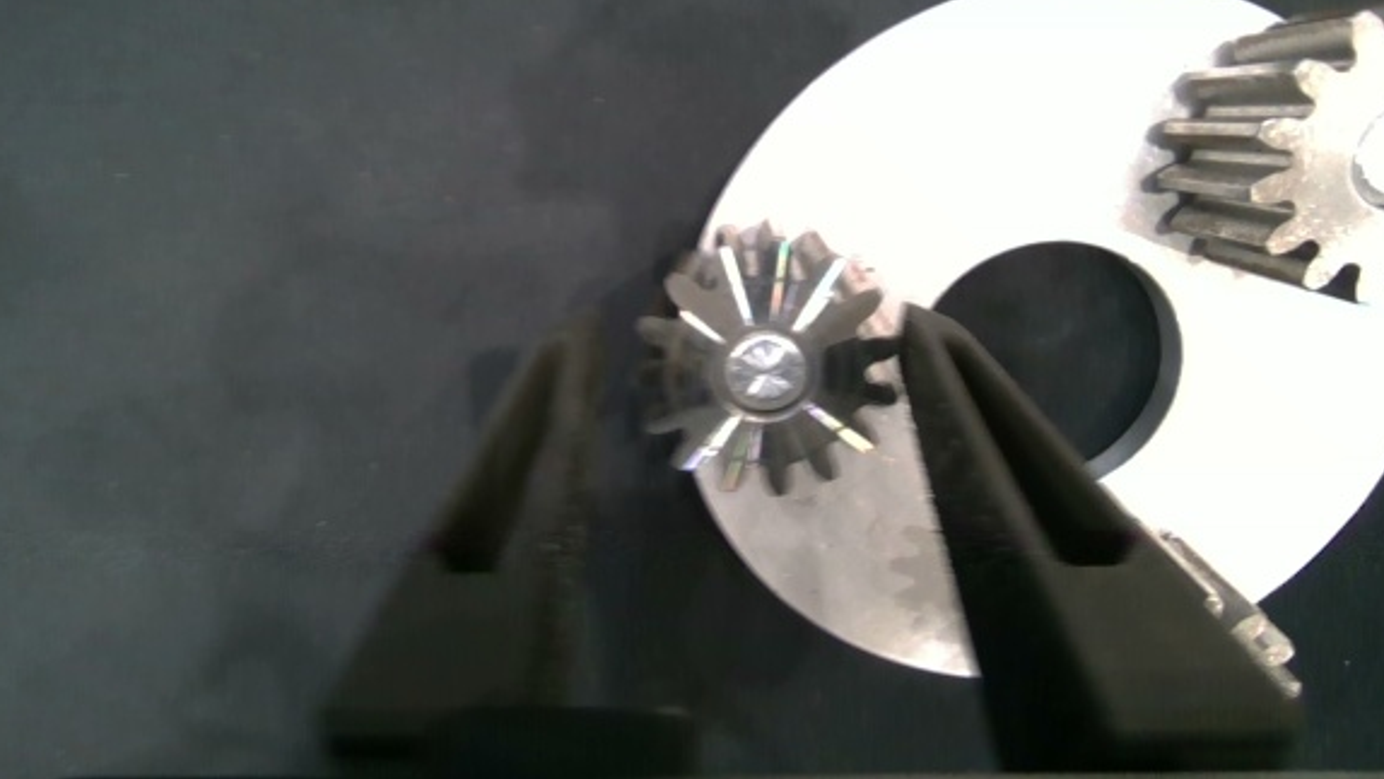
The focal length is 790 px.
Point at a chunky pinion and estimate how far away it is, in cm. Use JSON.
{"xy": [1315, 150], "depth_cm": 10.7}
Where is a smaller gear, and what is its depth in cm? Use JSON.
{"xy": [763, 367], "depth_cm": 12.8}
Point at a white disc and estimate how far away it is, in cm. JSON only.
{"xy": [1025, 150], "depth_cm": 13.6}
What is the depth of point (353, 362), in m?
0.166
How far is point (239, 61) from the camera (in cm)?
15.0
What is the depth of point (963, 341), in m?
0.108
